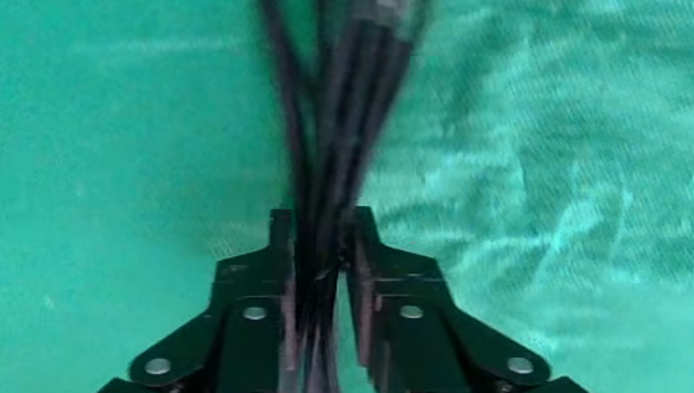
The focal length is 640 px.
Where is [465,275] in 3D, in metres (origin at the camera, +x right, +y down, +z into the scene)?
(0.032, 0.022, 0.181)

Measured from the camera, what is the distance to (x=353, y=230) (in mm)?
148

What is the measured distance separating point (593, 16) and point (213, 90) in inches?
3.89

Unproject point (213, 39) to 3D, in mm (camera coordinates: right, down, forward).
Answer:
(-34, -39, 160)

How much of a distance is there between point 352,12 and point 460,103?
4.0cm

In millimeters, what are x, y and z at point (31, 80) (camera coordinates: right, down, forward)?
(-80, -30, 157)

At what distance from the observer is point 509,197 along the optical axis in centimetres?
17.9

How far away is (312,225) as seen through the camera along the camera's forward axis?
153mm

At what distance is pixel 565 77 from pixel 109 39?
0.385 ft

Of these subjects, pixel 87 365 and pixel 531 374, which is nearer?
pixel 531 374

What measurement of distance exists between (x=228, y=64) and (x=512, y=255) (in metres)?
0.09

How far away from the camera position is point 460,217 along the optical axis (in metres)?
0.18

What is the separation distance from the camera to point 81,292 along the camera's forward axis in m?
0.17

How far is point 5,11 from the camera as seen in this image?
0.15 meters

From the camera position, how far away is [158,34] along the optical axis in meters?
0.16

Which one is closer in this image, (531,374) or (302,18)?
(531,374)

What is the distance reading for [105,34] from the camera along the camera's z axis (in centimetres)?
15.7

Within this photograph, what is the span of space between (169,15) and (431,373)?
110 millimetres

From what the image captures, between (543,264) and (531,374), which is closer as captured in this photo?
(531,374)

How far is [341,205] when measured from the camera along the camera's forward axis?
15.2 centimetres

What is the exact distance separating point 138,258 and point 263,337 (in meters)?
0.08
